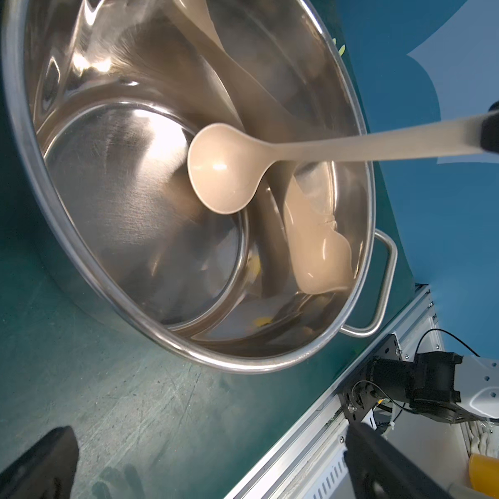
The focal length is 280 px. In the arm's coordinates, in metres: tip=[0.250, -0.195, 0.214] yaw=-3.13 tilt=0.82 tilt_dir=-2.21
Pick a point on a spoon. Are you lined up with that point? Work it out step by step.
Spoon: pixel (231, 158)
Spot straight below the gripper: (95, 350)
Gap right in the picture ≈ 0.109 m
Gap up in the picture ≈ 0.180 m
Picture right, in the arm's axes = (cos(yaw), sin(yaw)) = (cos(-3.13), sin(-3.13)) = (-1.000, -0.012)
Picture up, in the arm's axes = (-sin(yaw), cos(yaw)) = (0.012, -1.000)
Move = gap right · picture right + gap up · picture up = 0.109 · (-1.000, -0.012) + 0.180 · (0.012, -1.000) = (-0.107, -0.181) m
Goal = tip + move = (0.250, -0.195) + (-0.107, -0.181) = (0.143, -0.376) m
Length of the move = √((-0.107)² + (-0.181)²) = 0.210 m
Lined up (within 0.02 m)? 0.210 ≥ 0.02, so no
